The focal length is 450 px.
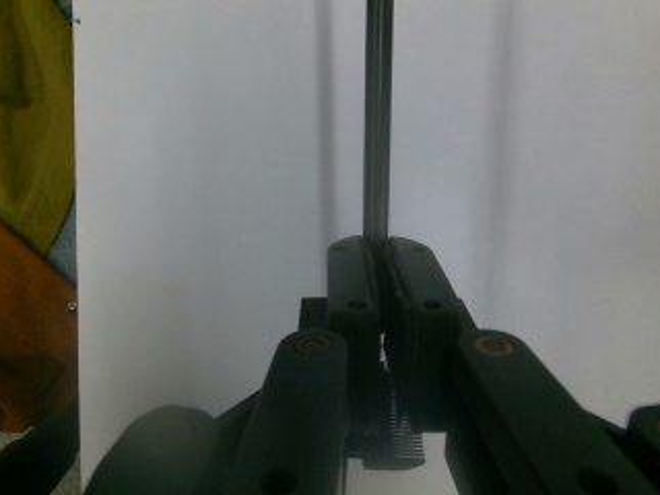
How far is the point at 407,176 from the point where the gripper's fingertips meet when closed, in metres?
0.068

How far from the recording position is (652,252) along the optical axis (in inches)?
6.40

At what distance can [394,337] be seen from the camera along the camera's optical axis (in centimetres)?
8.2

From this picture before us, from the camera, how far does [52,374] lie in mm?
306

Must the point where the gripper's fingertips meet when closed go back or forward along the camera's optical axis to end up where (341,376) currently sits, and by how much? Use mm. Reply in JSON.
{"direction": "back", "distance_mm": 50}

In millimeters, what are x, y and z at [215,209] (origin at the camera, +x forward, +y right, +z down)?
(177, -45, -15)

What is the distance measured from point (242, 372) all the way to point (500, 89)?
14.7 centimetres

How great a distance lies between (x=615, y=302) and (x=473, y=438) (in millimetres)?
132

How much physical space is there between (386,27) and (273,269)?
10.5 cm

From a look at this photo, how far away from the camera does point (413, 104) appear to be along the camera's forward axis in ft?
0.545

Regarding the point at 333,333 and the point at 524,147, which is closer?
the point at 333,333

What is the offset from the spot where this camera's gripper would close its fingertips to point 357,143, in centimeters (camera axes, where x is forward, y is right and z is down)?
(5.7, 0.0, -4.6)

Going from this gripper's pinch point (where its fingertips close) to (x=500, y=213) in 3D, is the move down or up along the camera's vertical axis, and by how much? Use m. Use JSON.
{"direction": "up", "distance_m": 0.019}

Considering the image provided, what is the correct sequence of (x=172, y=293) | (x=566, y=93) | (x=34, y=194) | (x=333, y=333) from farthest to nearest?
1. (x=34, y=194)
2. (x=172, y=293)
3. (x=566, y=93)
4. (x=333, y=333)

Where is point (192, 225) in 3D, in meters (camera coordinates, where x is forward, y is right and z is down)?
(0.178, -0.054, -0.009)

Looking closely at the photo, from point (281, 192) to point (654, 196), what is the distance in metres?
0.138

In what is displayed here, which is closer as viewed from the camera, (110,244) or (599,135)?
(599,135)

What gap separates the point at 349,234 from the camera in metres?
0.173

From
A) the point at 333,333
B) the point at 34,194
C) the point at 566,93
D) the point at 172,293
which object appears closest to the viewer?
the point at 333,333

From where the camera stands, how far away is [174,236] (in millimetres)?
179

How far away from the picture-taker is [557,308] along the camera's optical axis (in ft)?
0.550

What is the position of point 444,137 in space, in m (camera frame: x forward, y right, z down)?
(0.166, 0.043, -0.041)

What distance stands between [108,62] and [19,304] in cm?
16.0

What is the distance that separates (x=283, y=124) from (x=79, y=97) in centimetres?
8.3

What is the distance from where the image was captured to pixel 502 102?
0.535ft

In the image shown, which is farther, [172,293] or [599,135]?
[172,293]

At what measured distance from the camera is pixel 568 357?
0.169 meters
